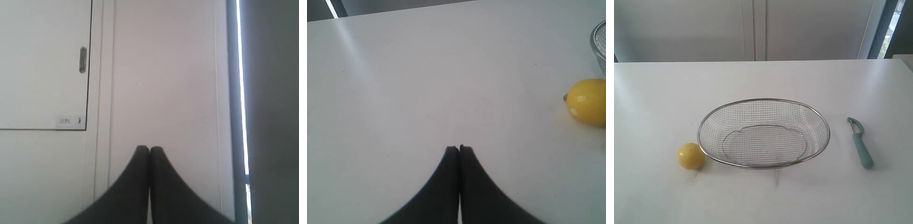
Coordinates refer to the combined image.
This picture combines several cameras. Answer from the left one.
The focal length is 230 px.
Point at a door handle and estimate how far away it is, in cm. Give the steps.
Location: (82, 60)
Endpoints: (81, 73), (83, 47)
Size in the image = √((83 - 81)² + (73 - 47)²) = 26 px
Real size ≈ 11.4 cm
Distance = focal length · real size / size in the image = 230 · 11.4 / 26 = 100.8 cm
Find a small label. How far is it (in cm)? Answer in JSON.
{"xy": [69, 121], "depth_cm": 98.4}
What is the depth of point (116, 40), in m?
1.046
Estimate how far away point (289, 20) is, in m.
0.733
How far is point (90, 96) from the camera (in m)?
1.008
